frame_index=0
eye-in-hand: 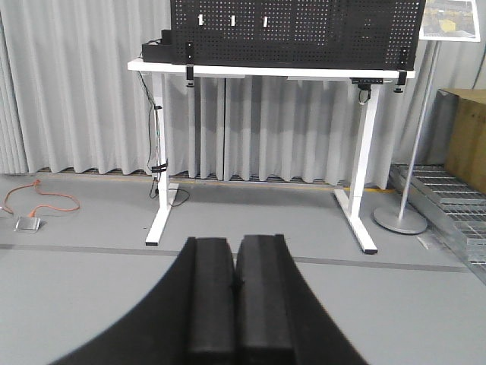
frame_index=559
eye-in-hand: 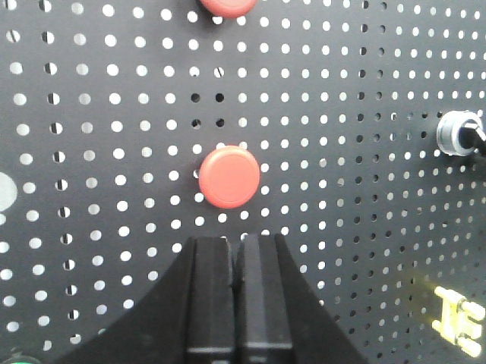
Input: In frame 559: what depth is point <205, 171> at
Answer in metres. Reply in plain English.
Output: About 0.22 meters from the camera.
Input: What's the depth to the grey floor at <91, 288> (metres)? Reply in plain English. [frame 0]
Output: It's about 1.46 meters away.
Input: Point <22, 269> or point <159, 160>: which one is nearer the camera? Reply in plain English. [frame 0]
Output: Point <22, 269>, by the look of it.
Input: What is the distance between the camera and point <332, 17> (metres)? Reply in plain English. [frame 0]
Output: Roughly 1.46 meters from the viewpoint.
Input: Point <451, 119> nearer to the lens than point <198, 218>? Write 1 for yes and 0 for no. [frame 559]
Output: 0
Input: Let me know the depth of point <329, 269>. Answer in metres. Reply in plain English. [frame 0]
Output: It's 1.64 meters away.
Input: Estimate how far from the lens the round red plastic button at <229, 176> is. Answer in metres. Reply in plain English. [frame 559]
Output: Somewhere near 0.23 meters.
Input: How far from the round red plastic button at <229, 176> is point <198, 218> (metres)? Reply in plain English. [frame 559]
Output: Approximately 0.04 meters.
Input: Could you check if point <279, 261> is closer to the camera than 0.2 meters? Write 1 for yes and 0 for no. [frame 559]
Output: 1
